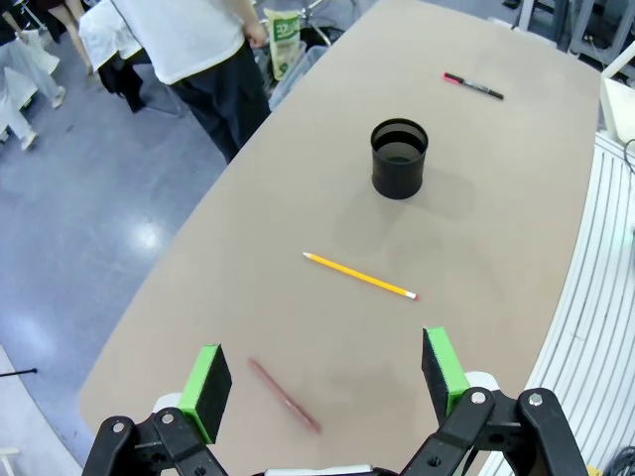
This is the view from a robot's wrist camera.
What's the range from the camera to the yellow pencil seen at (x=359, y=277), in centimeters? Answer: ~52.1 centimeters
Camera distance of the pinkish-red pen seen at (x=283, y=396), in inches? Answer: ~18.5 inches
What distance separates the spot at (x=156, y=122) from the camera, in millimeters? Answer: ~2080 millimeters
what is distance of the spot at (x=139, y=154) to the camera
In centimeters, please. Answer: ~199.5 centimeters
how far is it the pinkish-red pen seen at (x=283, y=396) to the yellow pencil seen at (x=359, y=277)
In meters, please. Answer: ~0.203 meters
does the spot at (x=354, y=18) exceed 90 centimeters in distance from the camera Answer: Yes
